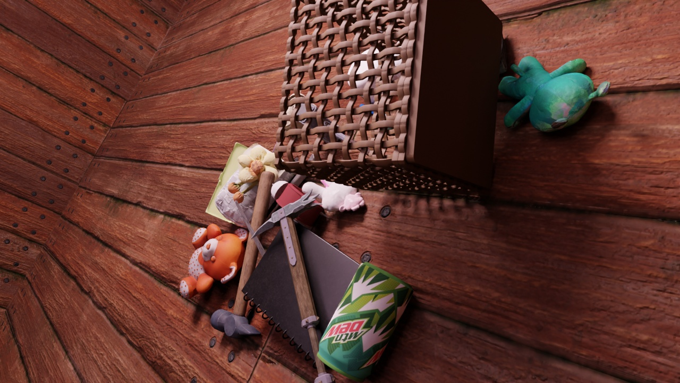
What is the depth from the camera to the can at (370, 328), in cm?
67.2
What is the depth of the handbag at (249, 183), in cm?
102.7
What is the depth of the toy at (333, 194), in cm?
87.7
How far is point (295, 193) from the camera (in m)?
1.016
